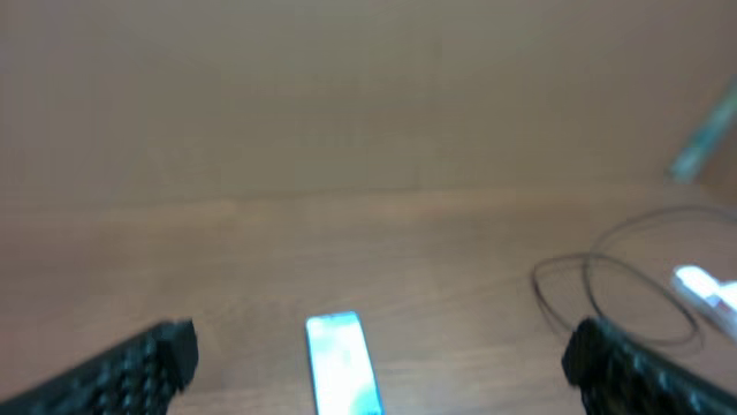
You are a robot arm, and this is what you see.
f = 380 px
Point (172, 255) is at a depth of 24 inches.
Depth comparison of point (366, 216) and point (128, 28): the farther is point (366, 216).
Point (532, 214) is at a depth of 31 inches.
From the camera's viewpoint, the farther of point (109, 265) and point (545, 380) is point (109, 265).
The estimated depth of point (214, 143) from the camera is 26 inches.
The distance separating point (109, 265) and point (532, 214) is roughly 31 inches.
